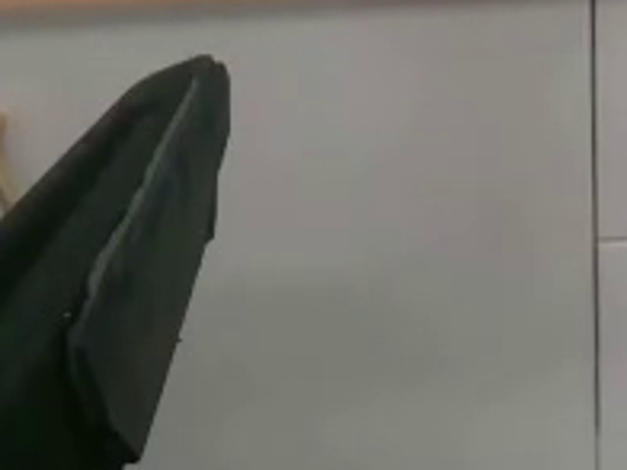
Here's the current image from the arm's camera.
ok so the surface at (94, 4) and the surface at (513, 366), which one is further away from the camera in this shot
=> The surface at (513, 366).
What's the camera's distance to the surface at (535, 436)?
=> 79.1 cm.
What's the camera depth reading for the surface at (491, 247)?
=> 66.2 cm.
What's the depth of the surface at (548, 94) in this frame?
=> 57.4 cm.
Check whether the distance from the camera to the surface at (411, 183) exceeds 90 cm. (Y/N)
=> N.
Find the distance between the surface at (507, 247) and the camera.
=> 66.1 cm.
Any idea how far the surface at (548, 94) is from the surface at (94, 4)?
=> 24.4 cm.
